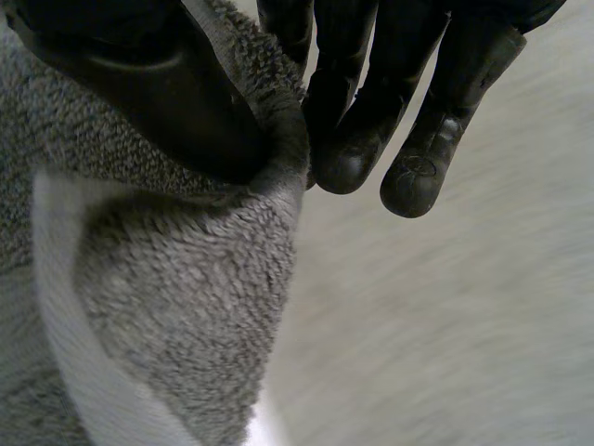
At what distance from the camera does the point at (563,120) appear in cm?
approximately 45.2cm
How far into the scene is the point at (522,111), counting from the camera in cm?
approximately 46.1cm
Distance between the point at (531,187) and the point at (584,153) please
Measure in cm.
approximately 7.1cm
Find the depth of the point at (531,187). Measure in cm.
approximately 46.5cm
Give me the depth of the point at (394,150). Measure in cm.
approximately 49.8cm
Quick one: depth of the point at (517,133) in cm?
approximately 46.4cm
